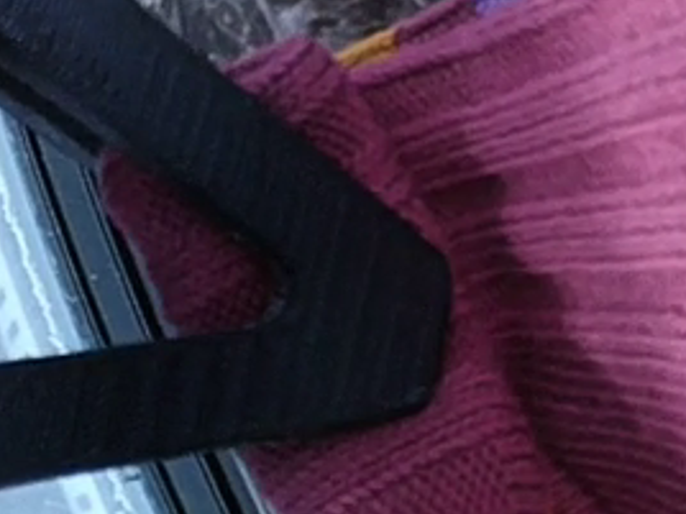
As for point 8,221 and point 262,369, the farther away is point 8,221.
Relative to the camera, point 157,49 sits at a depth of 7.0cm.
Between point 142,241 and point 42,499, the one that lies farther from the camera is point 42,499.
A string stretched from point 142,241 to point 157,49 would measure 1.8cm.
